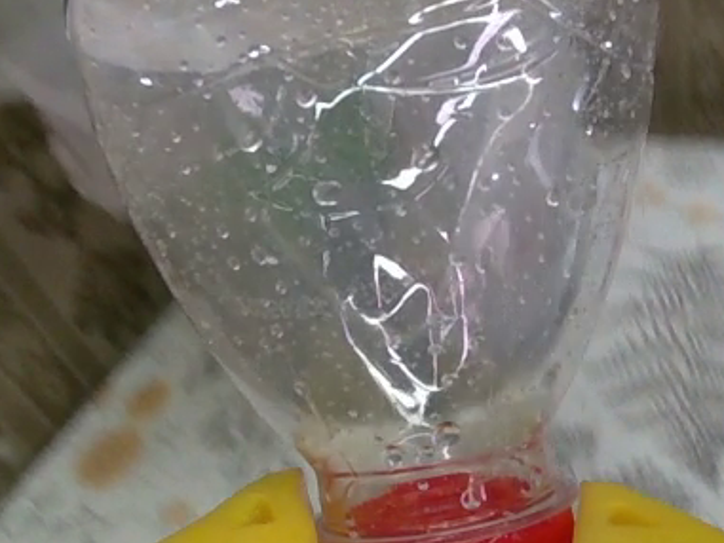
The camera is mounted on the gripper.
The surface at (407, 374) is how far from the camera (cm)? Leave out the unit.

8.5

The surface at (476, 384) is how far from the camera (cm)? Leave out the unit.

8.7

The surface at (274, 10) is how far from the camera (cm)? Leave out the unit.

8.2

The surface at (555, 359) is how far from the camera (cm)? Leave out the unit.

9.1

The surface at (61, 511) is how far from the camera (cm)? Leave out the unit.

41.7

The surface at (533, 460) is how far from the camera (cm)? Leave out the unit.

8.5

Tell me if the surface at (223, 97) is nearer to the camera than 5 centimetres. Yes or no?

no

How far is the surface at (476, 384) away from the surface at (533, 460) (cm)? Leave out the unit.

1.1

